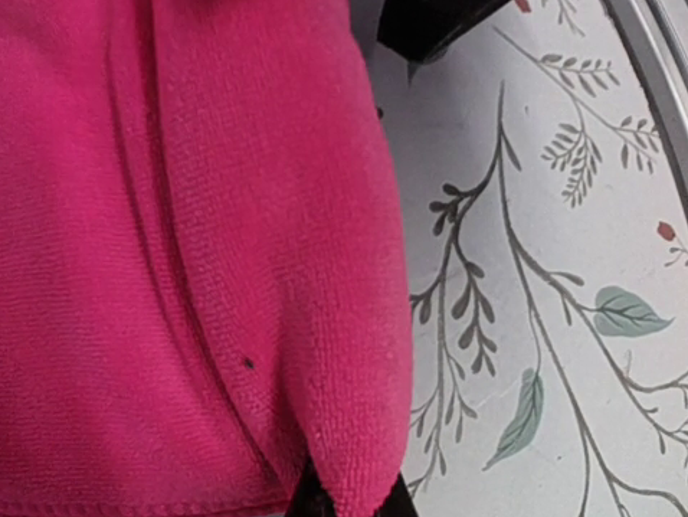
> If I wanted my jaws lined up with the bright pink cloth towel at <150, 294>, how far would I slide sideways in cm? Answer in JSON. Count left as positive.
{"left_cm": 4.1}
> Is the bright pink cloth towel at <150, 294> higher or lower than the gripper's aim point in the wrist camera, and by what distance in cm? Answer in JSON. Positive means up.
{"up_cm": 3.3}
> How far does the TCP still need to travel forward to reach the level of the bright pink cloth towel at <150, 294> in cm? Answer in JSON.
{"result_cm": 1.7}
